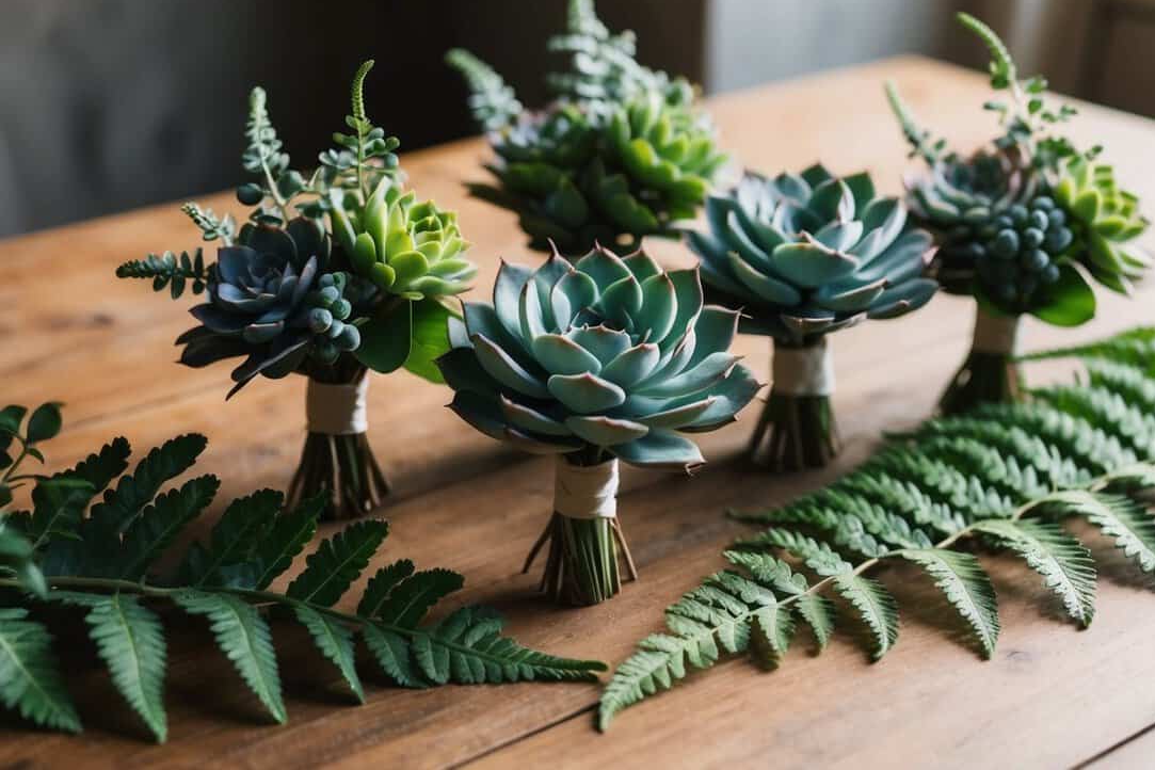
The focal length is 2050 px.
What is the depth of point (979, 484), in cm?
80.4
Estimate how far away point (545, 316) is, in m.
0.726
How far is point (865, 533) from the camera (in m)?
0.782
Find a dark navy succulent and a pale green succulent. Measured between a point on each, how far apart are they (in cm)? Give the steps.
Dark navy succulent: at (273, 304), depth ≈ 73.3 cm
Pale green succulent: at (597, 359), depth ≈ 70.4 cm
Offset across the image ≈ 11.8 cm
Depth offset = 73.3 − 70.4 = 2.9 cm
Distance = √(offset across the image² + depth offset²) = √(11.8² + 2.9²) = 12.2 cm
